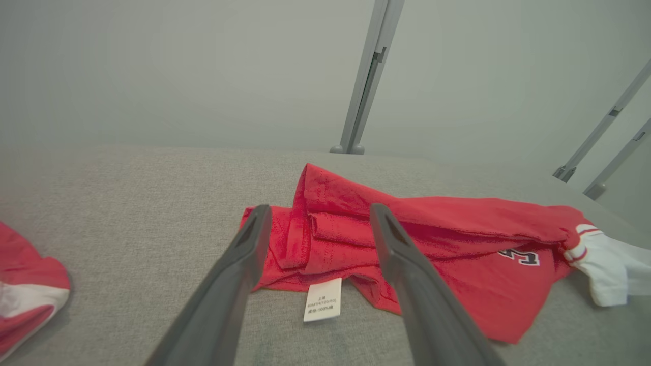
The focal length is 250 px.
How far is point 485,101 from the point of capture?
737 mm

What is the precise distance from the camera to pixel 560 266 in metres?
0.244

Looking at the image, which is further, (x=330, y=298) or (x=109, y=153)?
(x=109, y=153)

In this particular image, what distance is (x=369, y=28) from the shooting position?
1.808 feet

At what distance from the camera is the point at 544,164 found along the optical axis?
945 mm

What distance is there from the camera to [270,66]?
21.27 inches

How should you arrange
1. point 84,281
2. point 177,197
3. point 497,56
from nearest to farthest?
point 84,281 < point 177,197 < point 497,56

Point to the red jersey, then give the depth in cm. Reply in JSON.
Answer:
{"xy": [432, 239], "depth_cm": 21.7}

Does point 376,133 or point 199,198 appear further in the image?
point 376,133

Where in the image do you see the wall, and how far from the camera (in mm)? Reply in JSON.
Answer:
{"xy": [152, 76], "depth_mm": 489}

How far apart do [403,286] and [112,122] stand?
2.177 feet

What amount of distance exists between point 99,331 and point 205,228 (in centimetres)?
9.6

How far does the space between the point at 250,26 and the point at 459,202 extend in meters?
0.485

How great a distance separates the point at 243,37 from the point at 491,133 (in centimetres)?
78.9

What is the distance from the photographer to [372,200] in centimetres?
20.6

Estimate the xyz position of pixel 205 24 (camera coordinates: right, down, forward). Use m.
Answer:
(-0.221, -0.287, 0.463)

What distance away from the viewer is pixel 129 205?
0.756 ft

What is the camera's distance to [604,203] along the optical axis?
844 mm

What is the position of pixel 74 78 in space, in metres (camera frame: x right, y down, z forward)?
(-0.470, -0.187, 0.450)
